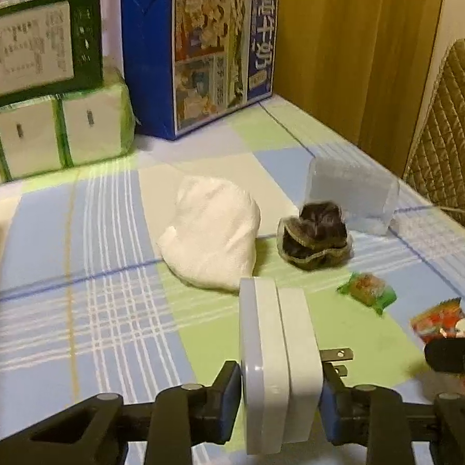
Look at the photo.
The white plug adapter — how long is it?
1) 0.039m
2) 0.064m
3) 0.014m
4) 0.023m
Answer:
2)
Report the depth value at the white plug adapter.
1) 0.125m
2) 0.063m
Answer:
1)
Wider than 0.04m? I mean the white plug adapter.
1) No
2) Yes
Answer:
1)
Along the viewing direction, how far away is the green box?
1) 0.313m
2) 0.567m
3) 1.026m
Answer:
1)
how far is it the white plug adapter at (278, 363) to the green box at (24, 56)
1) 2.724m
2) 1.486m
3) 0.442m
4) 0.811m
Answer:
3)
